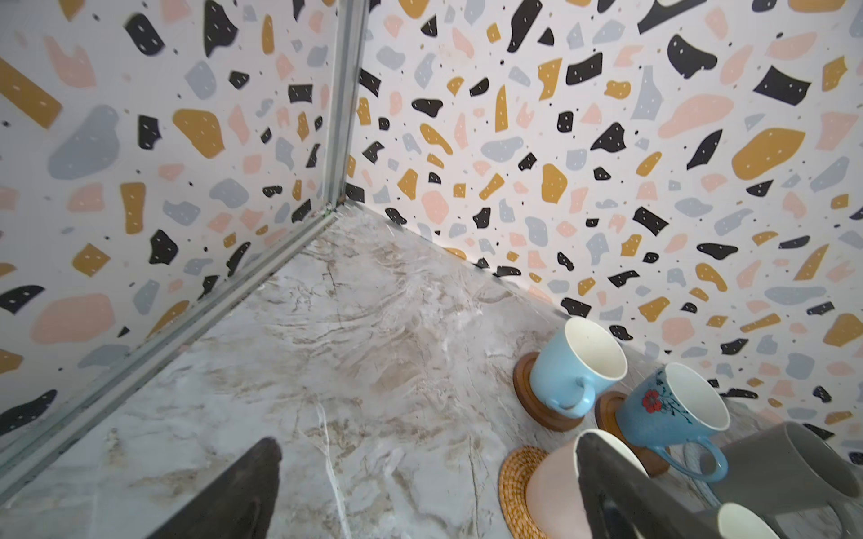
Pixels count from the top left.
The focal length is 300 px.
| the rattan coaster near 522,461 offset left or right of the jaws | 4.5 inches right |
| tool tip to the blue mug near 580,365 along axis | 7.9 inches |
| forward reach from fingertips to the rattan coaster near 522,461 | 6.5 inches |
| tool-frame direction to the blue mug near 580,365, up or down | Down |
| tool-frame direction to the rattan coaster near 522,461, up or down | Down |
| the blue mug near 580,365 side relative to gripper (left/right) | Right |
